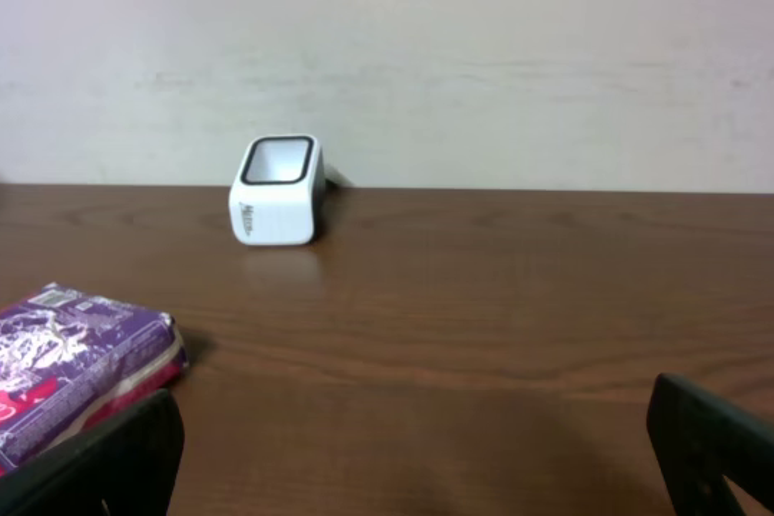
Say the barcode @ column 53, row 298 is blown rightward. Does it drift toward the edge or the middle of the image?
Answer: the middle
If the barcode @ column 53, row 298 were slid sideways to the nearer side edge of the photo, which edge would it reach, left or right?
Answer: left
